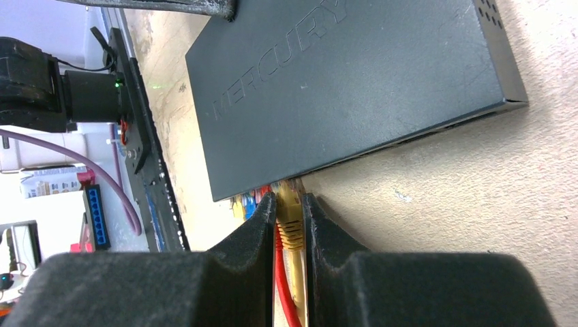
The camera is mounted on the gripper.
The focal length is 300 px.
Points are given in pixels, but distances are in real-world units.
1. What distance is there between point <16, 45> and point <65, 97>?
I'd say 6 centimetres.
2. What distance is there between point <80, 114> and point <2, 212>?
I'd say 211 centimetres.
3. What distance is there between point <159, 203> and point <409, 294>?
I'd say 36 centimetres.
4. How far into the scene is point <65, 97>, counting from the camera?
Point <65, 97> sits about 33 centimetres away.
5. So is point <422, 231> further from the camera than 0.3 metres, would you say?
no
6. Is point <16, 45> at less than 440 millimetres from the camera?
yes
